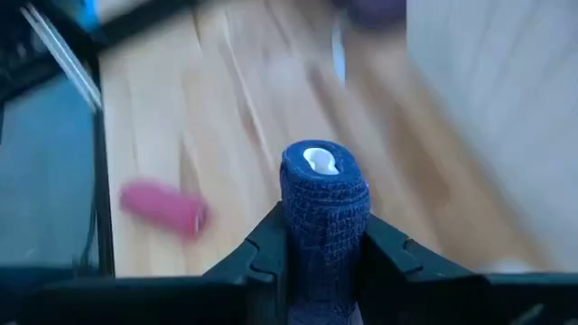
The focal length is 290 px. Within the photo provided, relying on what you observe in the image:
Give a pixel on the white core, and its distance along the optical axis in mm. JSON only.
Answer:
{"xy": [318, 160], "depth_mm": 91}

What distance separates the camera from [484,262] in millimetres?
273

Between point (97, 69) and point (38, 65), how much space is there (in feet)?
0.400

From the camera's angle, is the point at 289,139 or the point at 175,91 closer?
the point at 289,139

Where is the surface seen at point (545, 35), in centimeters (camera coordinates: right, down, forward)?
(13.3, -6.8, 15.3)

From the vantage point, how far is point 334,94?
0.381 metres

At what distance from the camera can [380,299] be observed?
70 mm

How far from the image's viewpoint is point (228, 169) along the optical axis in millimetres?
379

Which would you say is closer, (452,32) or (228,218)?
(452,32)

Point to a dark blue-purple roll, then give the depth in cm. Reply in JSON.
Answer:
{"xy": [324, 190], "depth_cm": 7.8}

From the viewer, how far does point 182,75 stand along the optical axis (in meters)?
0.463

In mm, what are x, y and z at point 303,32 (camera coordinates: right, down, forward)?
(17, -198, 434)

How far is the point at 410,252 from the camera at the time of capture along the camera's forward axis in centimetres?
6.7

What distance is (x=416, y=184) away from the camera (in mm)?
314

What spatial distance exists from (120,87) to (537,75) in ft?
1.787

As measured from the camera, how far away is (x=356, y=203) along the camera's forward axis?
8.0 centimetres

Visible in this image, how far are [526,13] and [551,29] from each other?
1.7 cm

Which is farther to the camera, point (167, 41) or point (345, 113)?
point (167, 41)
